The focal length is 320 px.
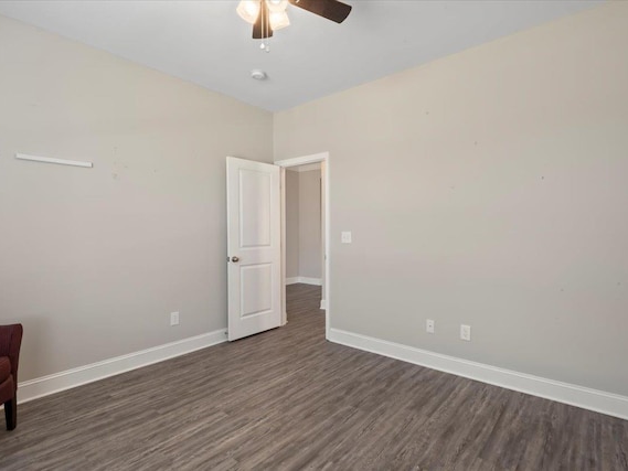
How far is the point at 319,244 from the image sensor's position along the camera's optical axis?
23.9ft

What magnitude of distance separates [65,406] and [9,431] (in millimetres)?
317

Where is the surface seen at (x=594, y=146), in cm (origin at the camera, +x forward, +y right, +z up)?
(218, 198, 63)

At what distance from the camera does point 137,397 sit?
248cm

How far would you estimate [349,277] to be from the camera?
3.54 meters

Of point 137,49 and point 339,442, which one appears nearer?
point 339,442

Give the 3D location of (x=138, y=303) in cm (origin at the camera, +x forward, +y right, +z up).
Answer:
(304, -164, -64)

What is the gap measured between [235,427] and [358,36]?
9.85 ft

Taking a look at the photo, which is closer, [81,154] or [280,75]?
[81,154]

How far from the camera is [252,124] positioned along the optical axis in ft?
13.1

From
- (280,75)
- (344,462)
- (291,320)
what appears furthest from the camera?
(291,320)

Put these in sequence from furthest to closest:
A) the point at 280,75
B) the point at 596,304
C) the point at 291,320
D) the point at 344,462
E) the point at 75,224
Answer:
the point at 291,320, the point at 280,75, the point at 75,224, the point at 596,304, the point at 344,462

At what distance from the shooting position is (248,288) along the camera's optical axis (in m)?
3.80

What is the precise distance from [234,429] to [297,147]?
3.07 metres

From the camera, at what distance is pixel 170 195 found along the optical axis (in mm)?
3247

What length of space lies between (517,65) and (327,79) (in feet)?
5.56

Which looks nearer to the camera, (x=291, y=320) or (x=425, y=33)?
(x=425, y=33)

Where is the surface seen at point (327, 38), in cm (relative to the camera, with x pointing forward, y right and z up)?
(255, 11, 158)

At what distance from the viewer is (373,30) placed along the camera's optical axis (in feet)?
8.07

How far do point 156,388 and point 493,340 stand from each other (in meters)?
2.79

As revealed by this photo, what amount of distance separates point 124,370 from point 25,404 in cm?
66

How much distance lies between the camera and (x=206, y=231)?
3.56 metres

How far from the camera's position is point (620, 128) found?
6.88 feet
